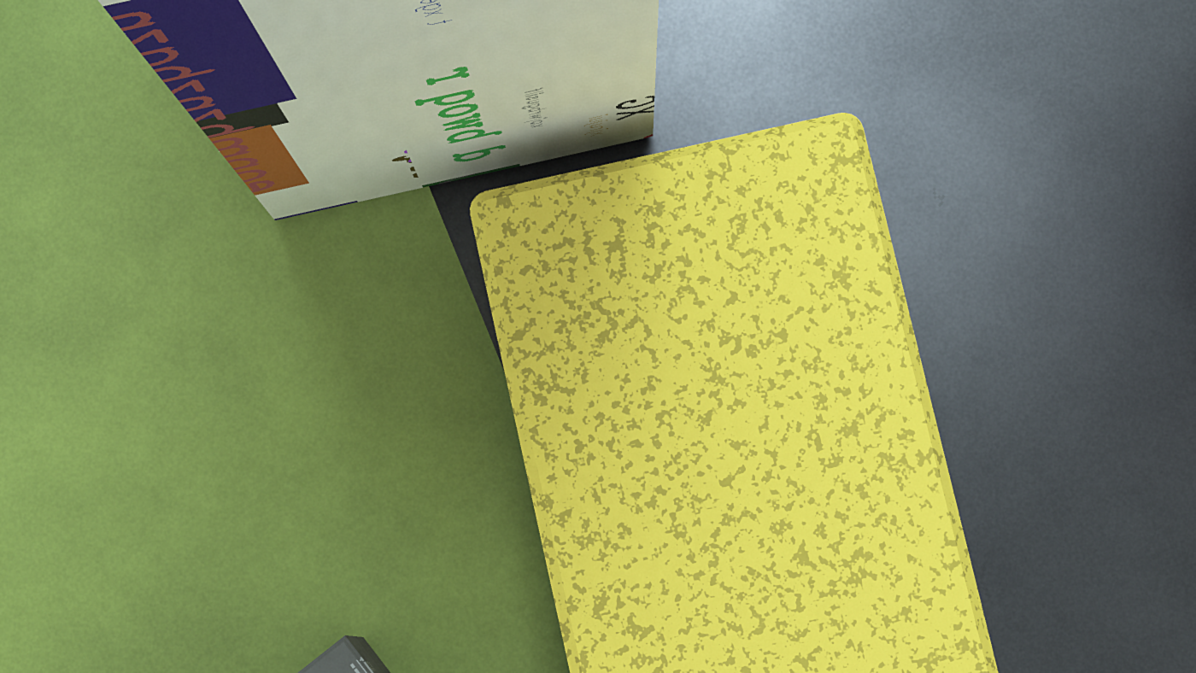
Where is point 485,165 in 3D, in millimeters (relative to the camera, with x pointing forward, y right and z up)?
(392, -20, 31)

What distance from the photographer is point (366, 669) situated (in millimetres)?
360

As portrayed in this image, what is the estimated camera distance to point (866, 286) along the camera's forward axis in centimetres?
36.9

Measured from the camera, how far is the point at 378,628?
15.23 inches

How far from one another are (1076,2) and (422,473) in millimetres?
149

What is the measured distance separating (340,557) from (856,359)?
0.10 meters

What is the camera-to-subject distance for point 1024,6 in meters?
0.40

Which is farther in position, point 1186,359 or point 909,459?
point 1186,359

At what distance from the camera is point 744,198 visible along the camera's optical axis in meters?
0.37

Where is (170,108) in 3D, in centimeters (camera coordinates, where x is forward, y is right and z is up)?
(40.2, -7.9, 4.2)

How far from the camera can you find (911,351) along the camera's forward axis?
36.8 centimetres

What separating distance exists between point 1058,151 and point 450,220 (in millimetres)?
112

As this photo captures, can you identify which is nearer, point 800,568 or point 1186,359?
point 800,568

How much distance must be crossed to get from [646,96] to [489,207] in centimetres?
3.3

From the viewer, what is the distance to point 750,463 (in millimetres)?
365

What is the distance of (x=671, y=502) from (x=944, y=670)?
5.3 centimetres

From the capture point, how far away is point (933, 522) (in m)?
0.36

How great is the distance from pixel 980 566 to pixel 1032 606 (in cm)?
1.2

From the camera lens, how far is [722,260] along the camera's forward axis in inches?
14.58

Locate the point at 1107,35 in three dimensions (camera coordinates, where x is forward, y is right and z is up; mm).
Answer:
(402, 94, 56)
